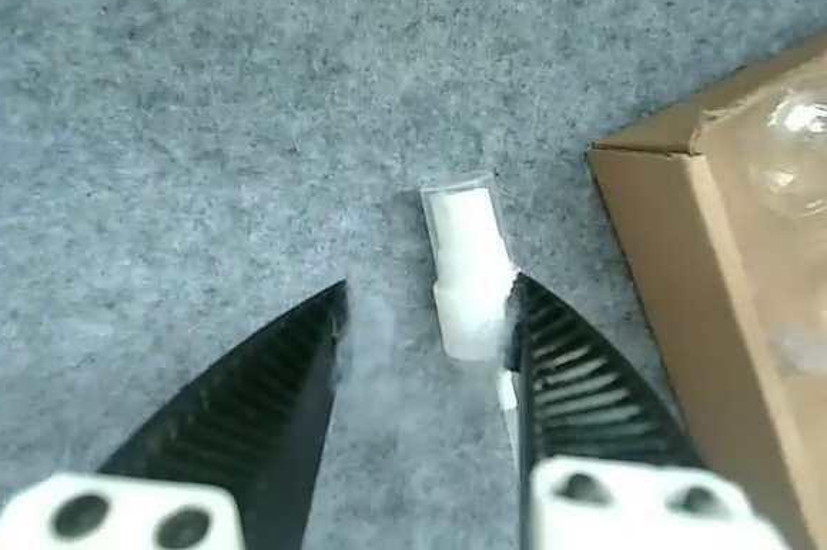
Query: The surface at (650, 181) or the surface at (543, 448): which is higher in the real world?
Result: surface at (543, 448)
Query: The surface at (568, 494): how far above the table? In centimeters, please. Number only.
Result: 8.9
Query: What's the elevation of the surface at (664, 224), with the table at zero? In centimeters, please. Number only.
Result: 2.7
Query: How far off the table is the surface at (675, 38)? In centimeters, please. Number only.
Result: 0.0
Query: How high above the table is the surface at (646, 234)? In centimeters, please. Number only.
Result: 1.8
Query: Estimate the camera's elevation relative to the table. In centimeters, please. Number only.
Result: 15.5
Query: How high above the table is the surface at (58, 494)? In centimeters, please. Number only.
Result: 7.8
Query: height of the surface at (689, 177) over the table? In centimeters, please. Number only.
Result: 4.0
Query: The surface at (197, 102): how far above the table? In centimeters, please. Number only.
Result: 0.0
